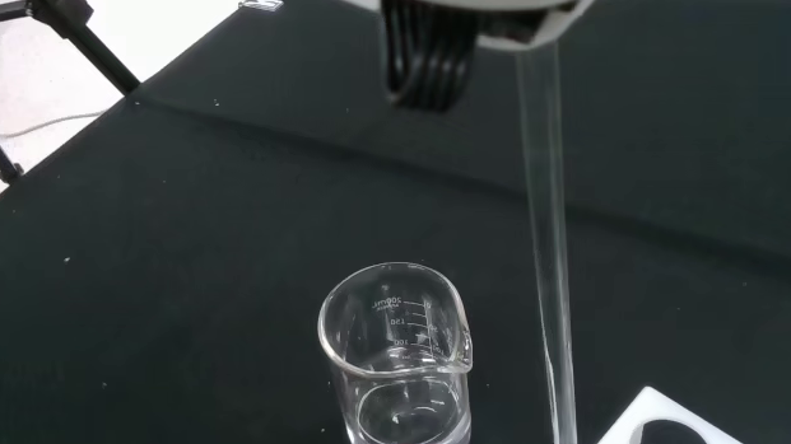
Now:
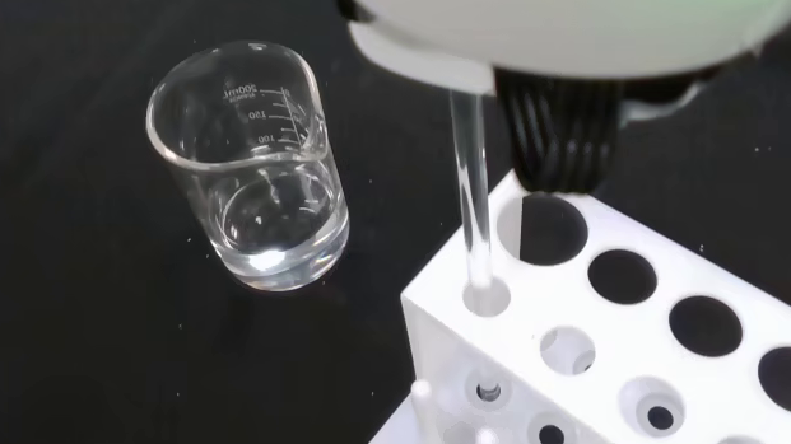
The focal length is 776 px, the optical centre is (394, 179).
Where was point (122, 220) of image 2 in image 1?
[262, 407]
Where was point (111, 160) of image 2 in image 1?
[252, 349]
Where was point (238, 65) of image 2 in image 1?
[390, 279]
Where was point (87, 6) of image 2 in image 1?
[234, 207]
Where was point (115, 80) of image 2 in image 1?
[257, 275]
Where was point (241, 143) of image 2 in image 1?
[381, 344]
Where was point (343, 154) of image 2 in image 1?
hidden
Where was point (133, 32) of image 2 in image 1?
[273, 232]
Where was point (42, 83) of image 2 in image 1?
[194, 274]
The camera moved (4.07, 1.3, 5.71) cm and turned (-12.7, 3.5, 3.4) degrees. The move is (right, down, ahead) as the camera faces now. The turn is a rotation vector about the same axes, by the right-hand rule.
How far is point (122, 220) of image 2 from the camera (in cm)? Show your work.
In image 1: (262, 407)
Lens distortion: small
Without the rotation = (262, 407) rotated by (12.7, -3.5, -3.4) degrees = (227, 239)
Shift in x = 227 - 122 = 105 px
Pixels from centre = 227 - 394 = -167 px
Depth = (focal length * move right - pixels from centre * move ahead) / shift = (776 * 4.07 - (-167) * 5.71) / 105 = (3158.32 - (-953.57)) / 105 = 4111.89 / 105 = 39.2 cm
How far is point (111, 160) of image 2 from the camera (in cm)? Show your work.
In image 1: (252, 349)
Lens distortion: small
Without the rotation = (252, 349) rotated by (12.7, -3.5, -3.4) degrees = (212, 185)
Shift in x = 212 - 111 = 101 px
Pixels from centre = 212 - 394 = -182 px
Depth = (focal length * move right - pixels from centre * move ahead) / shift = (776 * 4.07 - (-182) * 5.71) / 101 = (3158.32 - (-1039.22)) / 101 = 4197.54 / 101 = 41.6 cm
